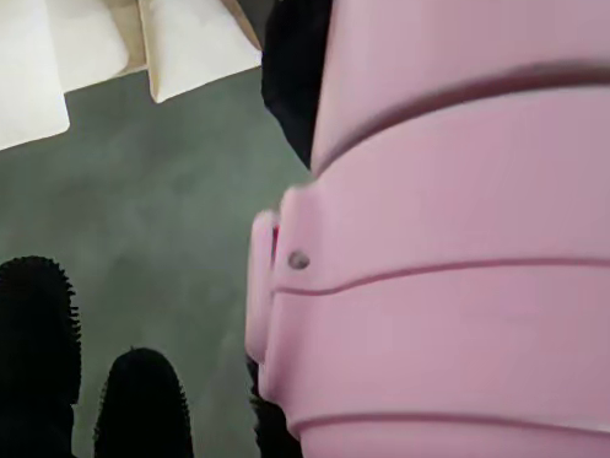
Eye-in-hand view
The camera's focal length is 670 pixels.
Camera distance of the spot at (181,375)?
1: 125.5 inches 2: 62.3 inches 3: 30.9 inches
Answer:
3
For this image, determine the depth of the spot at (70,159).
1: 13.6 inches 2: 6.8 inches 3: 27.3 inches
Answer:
3
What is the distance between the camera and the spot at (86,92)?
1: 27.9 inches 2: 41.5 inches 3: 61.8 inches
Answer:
1
